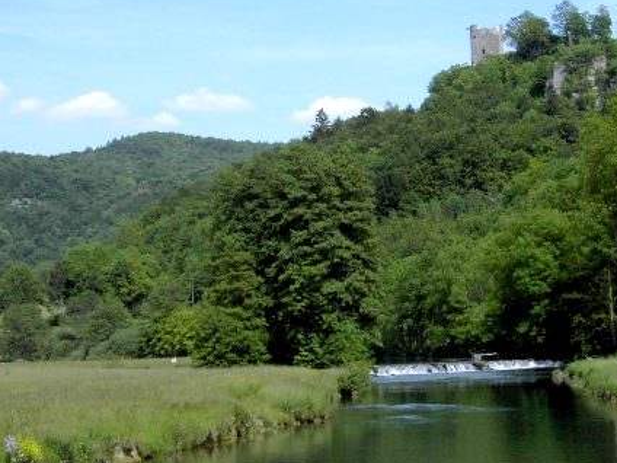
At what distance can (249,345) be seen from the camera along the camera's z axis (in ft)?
247

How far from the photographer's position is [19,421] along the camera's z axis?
123 feet

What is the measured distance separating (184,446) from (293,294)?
33.8 metres

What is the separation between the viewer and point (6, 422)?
36.9 m

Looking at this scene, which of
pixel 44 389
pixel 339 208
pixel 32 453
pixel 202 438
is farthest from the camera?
pixel 339 208

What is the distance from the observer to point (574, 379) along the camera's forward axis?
7093 centimetres

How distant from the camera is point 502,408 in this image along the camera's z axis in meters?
54.9

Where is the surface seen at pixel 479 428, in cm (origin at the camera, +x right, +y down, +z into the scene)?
(643, 741, 4532)

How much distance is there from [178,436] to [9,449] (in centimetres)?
807

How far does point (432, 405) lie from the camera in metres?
58.3

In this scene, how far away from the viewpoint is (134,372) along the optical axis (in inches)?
2784

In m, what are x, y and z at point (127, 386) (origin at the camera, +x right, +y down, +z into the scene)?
(-7.91, 6.77, 52.87)

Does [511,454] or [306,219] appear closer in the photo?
[511,454]

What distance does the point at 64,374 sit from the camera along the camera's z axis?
66583mm

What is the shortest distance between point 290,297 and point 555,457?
3993 centimetres

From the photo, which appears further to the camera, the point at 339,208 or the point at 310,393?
the point at 339,208

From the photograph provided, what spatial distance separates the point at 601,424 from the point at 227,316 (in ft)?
112

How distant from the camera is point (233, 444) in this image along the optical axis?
43.5m

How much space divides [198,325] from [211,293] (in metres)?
2.16

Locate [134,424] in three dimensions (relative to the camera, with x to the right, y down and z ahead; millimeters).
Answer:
(-5834, 6469, 40600)

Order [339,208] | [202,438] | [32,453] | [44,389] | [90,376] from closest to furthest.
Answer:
[32,453], [202,438], [44,389], [90,376], [339,208]

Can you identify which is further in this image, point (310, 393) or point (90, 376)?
point (90, 376)

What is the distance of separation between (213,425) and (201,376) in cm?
1588
